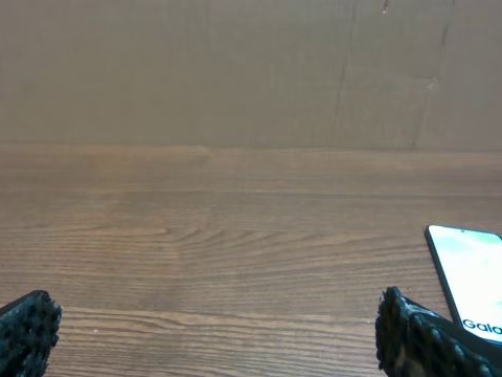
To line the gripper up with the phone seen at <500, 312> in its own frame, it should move 9.4 in to the right and 5.9 in down.
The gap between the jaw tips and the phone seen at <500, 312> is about 12.4 in.
